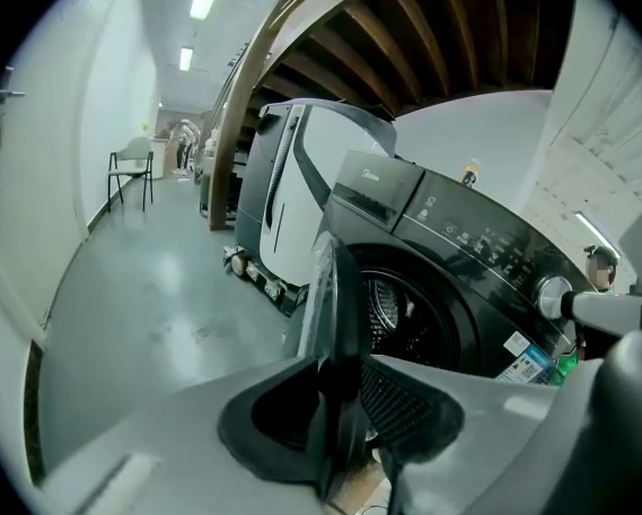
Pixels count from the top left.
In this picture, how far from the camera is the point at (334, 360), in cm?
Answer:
9.2 cm
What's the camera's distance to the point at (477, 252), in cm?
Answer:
19.8 cm
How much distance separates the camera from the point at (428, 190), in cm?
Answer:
24.8 cm
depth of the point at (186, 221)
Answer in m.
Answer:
1.418 m
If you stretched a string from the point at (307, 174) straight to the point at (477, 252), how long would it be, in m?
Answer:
0.603 m
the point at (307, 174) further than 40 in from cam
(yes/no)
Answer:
no
